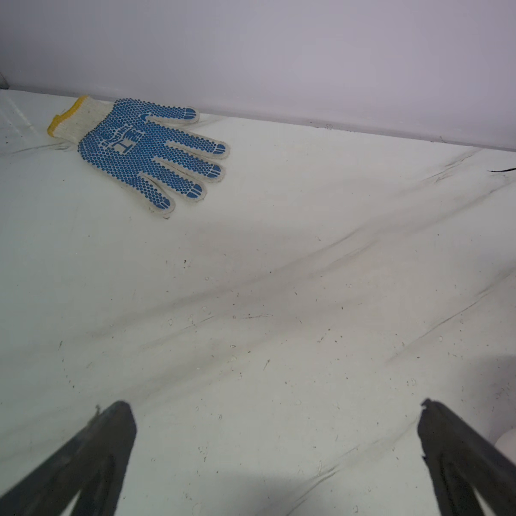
Question: How far is the blue-dotted work glove located at (143, 151) from my fingertips? Tell me briefly.
Answer: roughly 14.4 in

